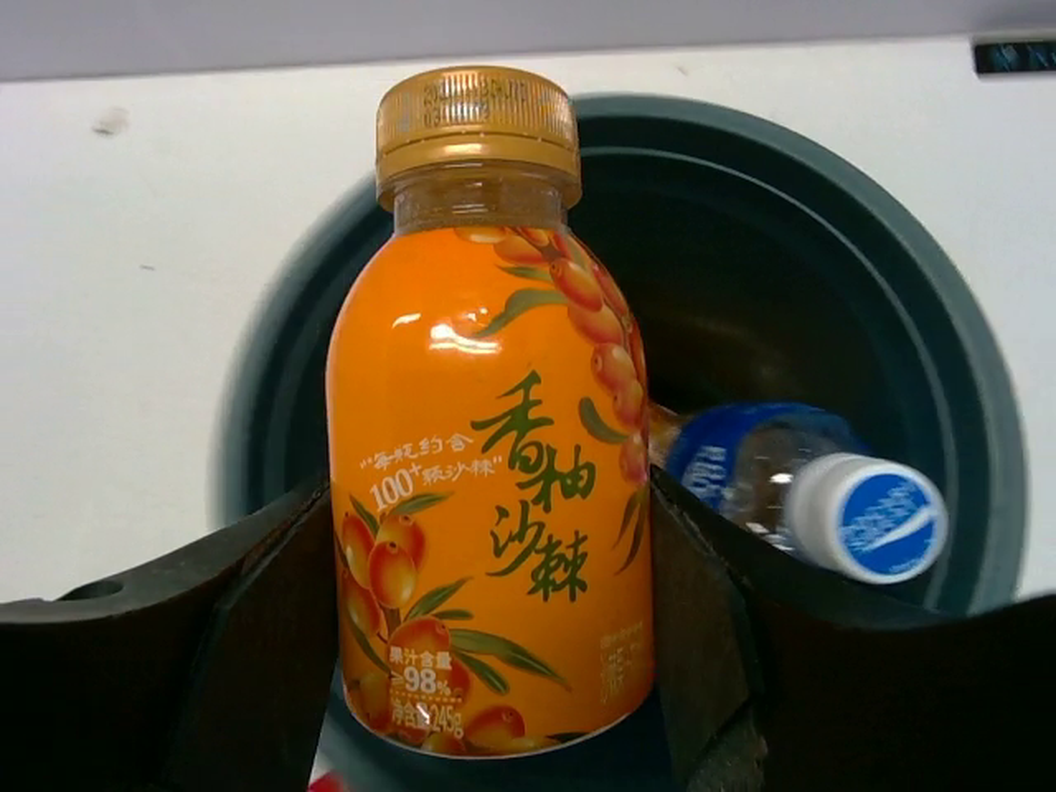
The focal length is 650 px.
### In the real world, how long is the gold-capped orange bottle? (Unit: inches) Just the number.
4.5

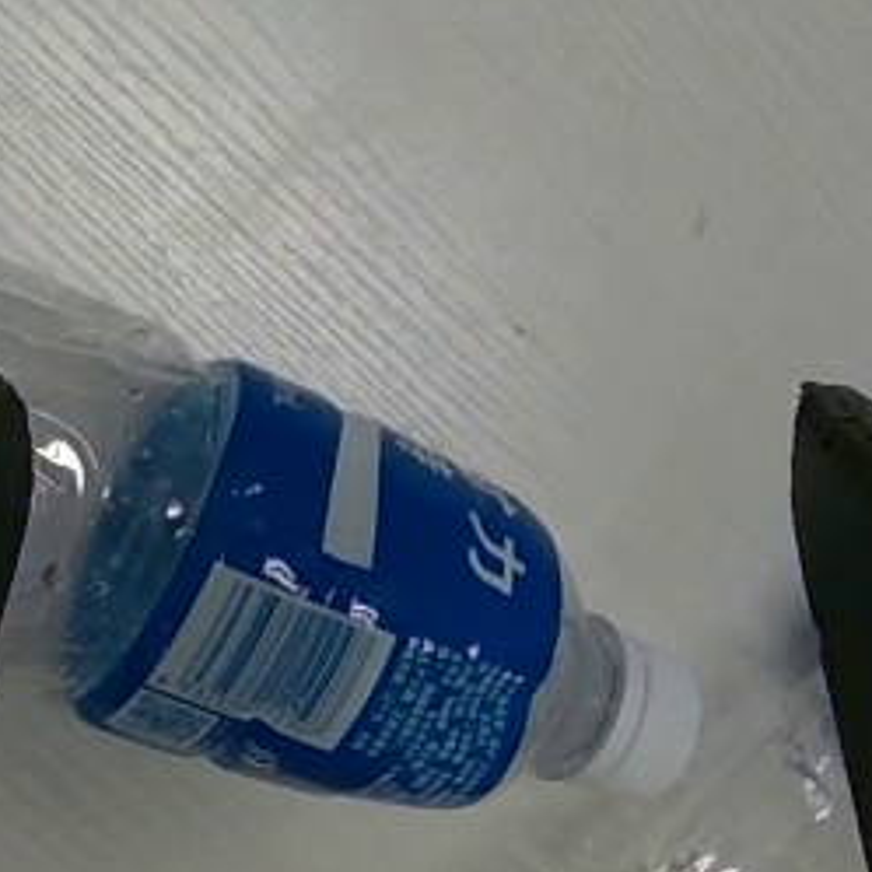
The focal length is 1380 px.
### In the real world, how long is the white barcode at [264, 656]? (Unit: inches) Just the number.
1.3

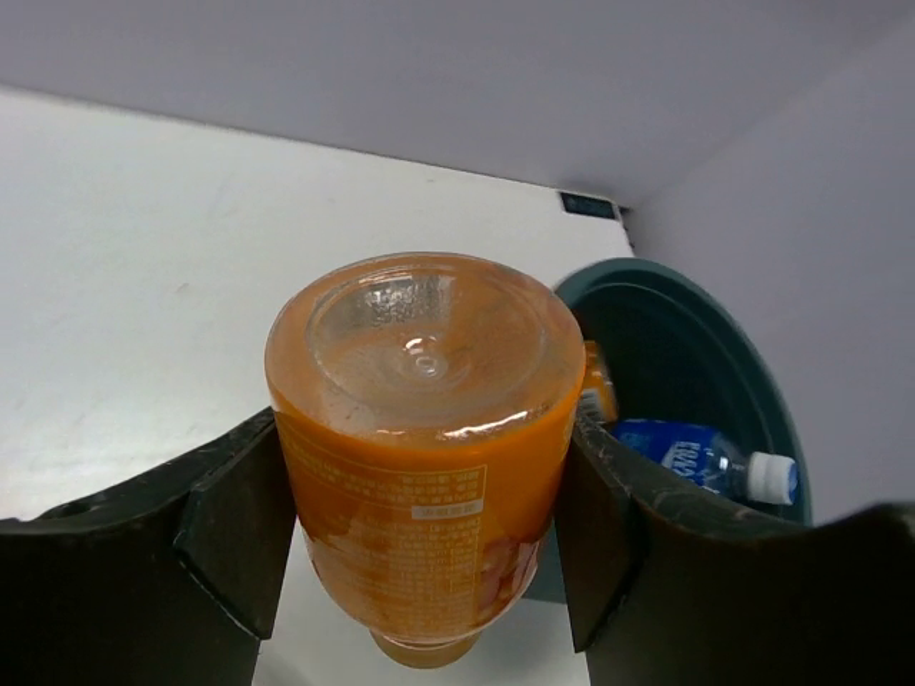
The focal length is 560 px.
### In the real world, how long is the orange bottle at [426, 370]? (Unit: inches) Just the number.
3.3

